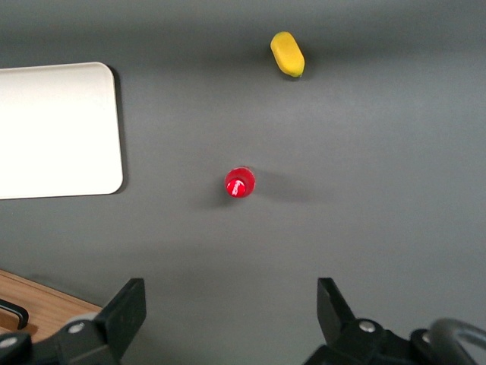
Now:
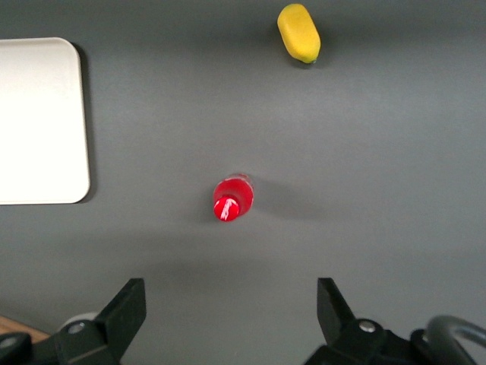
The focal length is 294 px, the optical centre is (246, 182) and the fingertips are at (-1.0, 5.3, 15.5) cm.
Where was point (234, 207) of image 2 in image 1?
[241, 186]
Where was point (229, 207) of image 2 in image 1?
[238, 187]
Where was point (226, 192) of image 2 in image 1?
[235, 176]
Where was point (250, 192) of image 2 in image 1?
[252, 177]
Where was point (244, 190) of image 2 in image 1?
[249, 175]
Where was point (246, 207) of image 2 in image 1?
[250, 188]
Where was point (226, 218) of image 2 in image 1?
[236, 194]
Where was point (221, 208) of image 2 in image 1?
[232, 187]
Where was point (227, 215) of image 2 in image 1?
[237, 192]
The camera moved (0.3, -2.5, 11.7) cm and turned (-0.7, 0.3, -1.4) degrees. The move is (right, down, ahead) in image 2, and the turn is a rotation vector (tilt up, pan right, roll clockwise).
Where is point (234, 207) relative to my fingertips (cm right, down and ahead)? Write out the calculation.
In image 1: (241, 186)
Lens distortion: small
Corrected for the turn = (241, 186) rotated by (0.7, -0.3, 1.4) degrees = (239, 182)
Parallax in y = 182 - 207 = -25 px
Pixels from centre = 182 - 182 = 0 px
Depth = (focal length * move down - pixels from centre * move ahead) / parallax = (294 * (-2.5) - 0 * 11.7) / (-25) = (-735 - 0) / (-25) = -735 / (-25) = 29.4 cm
Right of the camera = (x - centre x) * depth / focal length = (234 - 246) * 29.4 / 294 = -1.2 cm
Down from the camera = (y - centre y) * depth / focal length = (207 - 182) * 29.4 / 294 = 2.5 cm
Offset = (right, down, depth) - fingertips = (-1.2, 2.5, 29.4) - (-1.0, 5.3, 15.5) = (-0.2, -2.8, 13.9) cm
Between the fingers? no
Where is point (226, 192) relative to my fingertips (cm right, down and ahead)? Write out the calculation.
In image 1: (235, 176)
Lens distortion: small
Corrected for the turn = (235, 176) rotated by (0.7, -0.3, 1.4) degrees = (234, 172)
Parallax in y = 172 - 192 = -20 px
Pixels from centre = 172 - 182 = -10 px
Depth = (focal length * move down - pixels from centre * move ahead) / parallax = (294 * (-2.5) - (-10) * 11.7) / (-20) = (-735 - (-117)) / (-20) = -618 / (-20) = 30.9 cm
Right of the camera = (x - centre x) * depth / focal length = (226 - 246) * 30.9 / 294 = -2.1 cm
Down from the camera = (y - centre y) * depth / focal length = (192 - 182) * 30.9 / 294 = 1.1 cm
Offset = (right, down, depth) - fingertips = (-2.1, 1.1, 30.9) - (-1.0, 5.3, 15.5) = (-1.1, -4.2, 15.4) cm
Between the fingers? no
